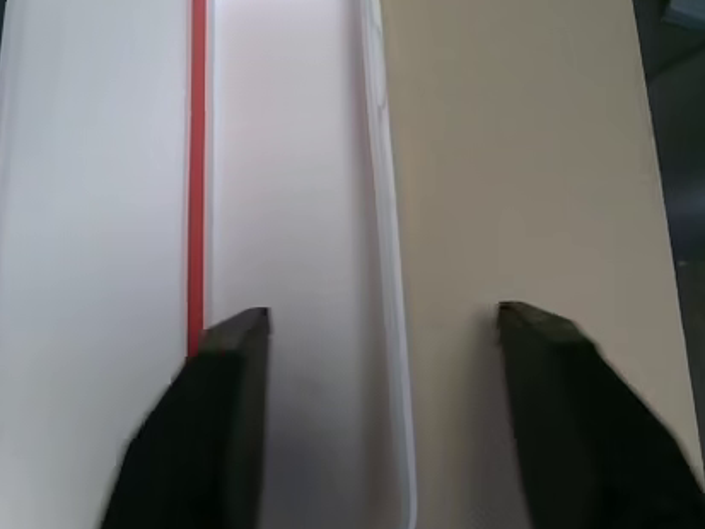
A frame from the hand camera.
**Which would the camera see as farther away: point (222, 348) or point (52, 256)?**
Point (52, 256)

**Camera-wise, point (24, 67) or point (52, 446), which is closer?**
Point (52, 446)

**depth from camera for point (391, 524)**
Roughly 0.119 m

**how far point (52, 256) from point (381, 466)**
Roughly 0.079 m

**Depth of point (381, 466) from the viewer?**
Roughly 0.123 m

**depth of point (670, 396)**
Roughly 0.124 m

